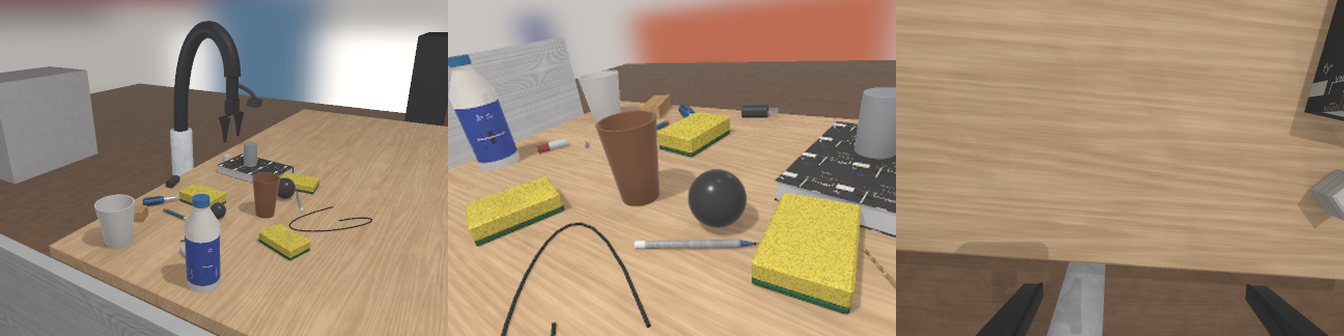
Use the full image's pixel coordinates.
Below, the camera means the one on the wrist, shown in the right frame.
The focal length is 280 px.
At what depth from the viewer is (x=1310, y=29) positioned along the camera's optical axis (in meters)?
0.154

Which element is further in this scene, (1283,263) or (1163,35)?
(1283,263)

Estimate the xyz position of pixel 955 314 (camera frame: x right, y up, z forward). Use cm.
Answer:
(-55.7, -49.6, 94.5)

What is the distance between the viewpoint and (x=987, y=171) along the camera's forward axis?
0.160 m

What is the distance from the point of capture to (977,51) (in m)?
0.150

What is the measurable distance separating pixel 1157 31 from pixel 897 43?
140mm

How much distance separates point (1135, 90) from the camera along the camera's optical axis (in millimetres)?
156

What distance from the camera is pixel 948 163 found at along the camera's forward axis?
15.9 centimetres

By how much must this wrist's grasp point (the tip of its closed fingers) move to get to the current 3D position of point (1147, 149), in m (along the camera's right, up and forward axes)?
(0.004, 0.069, 0.028)

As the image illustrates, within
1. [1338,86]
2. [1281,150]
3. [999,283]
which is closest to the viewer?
[1338,86]

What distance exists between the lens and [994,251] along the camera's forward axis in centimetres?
16.8

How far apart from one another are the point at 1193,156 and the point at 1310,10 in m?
0.101

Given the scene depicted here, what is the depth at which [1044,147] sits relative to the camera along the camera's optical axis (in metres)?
0.159

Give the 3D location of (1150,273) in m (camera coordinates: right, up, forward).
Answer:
(0.103, -0.356, 0.944)

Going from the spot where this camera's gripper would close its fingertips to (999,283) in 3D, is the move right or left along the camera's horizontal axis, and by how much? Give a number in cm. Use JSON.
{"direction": "left", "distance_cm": 41.2}

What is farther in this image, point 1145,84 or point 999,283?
point 999,283

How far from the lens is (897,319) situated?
3.089 ft

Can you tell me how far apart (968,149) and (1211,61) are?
145 mm

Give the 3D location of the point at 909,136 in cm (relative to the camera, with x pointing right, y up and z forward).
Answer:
(-11.7, 1.8, 15.6)

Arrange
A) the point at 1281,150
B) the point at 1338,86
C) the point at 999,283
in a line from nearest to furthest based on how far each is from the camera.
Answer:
1. the point at 1338,86
2. the point at 1281,150
3. the point at 999,283

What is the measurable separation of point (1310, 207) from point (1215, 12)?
127 millimetres

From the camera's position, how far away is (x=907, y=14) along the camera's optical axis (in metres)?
0.147

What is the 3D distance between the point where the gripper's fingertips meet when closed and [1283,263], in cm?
10.0

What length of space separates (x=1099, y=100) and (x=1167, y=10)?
0.198 ft

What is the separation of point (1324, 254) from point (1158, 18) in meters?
0.173

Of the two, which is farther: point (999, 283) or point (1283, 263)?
point (999, 283)
